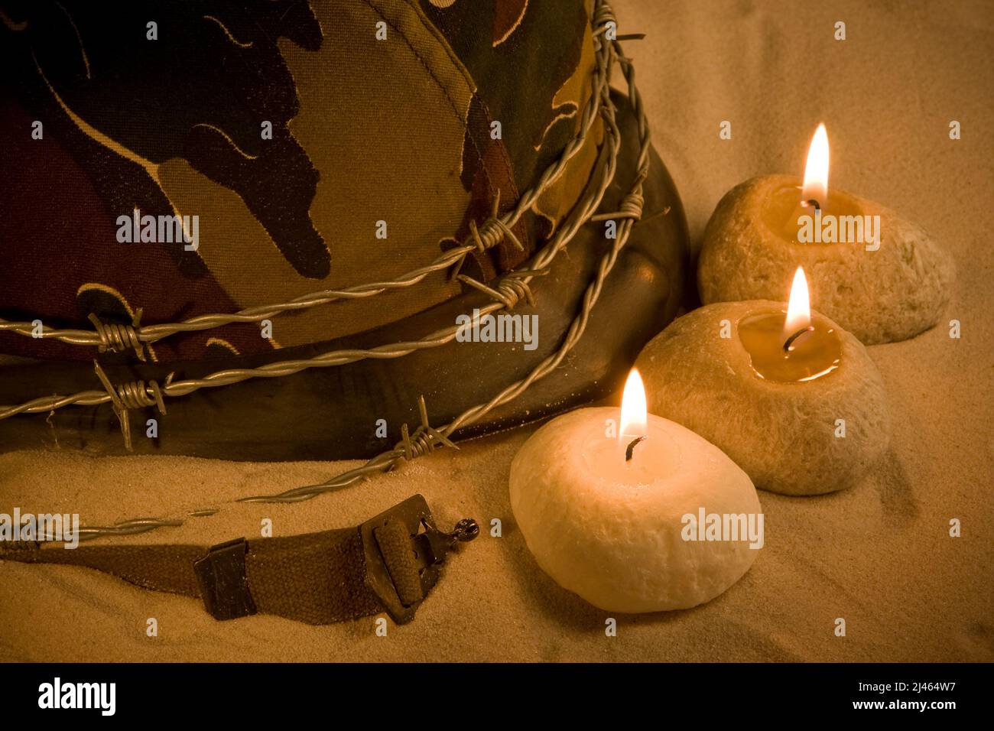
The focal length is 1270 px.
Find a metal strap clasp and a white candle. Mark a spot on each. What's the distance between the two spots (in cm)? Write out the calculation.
Metal strap clasp: at (420, 547), depth ≈ 42.8 cm
White candle: at (633, 512), depth ≈ 40.7 cm
Offset across the image ≈ 7.1 cm
Depth offset = 42.8 - 40.7 = 2.1 cm
Distance = √(offset across the image² + depth offset²) = √(7.1² + 2.1²) = 7.4 cm
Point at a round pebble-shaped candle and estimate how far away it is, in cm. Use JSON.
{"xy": [771, 395], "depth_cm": 44.1}
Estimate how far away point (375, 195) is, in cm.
42.5
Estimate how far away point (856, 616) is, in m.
0.42
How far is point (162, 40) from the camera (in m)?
0.40
